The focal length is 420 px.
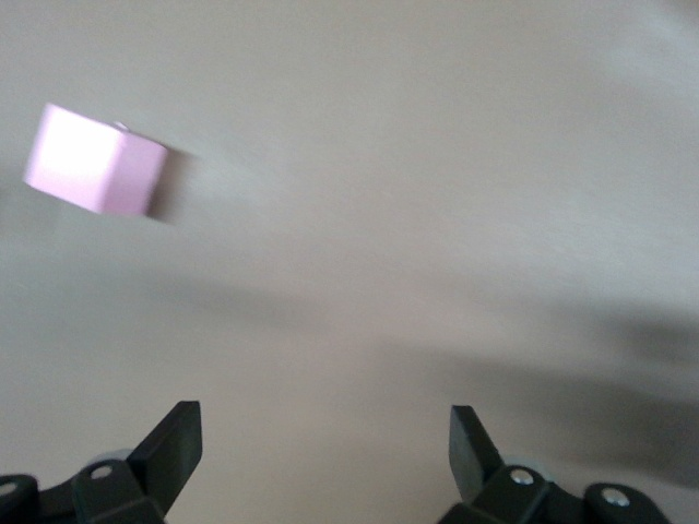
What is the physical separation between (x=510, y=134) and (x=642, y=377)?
0.774ft

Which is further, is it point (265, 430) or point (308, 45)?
point (265, 430)

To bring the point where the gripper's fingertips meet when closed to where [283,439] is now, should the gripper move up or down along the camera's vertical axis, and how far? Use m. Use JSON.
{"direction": "down", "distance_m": 0.095}

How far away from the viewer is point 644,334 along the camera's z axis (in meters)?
0.36

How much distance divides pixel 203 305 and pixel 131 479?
28.8cm

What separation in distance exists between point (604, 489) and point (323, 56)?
35.2 centimetres

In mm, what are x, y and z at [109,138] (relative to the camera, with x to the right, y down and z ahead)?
(-180, -95, 310)

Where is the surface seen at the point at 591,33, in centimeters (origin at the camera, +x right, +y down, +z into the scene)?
(19.3, -18.9, 33.9)

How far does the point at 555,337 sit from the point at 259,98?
0.33 metres

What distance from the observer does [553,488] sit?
10.6cm

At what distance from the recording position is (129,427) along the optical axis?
394mm

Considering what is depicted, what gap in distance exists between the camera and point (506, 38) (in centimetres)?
34.3

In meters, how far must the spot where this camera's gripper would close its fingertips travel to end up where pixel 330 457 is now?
0.25

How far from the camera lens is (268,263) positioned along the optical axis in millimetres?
371

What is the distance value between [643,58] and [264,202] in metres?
0.33

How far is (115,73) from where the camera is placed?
0.37 meters

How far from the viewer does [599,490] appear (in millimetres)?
99

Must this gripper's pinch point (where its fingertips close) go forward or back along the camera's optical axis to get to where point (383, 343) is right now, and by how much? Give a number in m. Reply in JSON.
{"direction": "forward", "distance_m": 0.206}

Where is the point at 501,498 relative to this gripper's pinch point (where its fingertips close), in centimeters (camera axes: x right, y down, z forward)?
(4.5, -0.9, -6.8)

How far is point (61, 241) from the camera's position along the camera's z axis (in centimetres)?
38.3

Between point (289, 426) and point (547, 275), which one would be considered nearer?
point (547, 275)

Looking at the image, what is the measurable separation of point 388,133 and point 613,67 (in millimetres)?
189

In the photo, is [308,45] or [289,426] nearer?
[308,45]

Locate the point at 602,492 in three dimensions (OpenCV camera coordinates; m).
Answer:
(0.058, 0.053, 0.098)

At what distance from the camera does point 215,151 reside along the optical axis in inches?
14.40
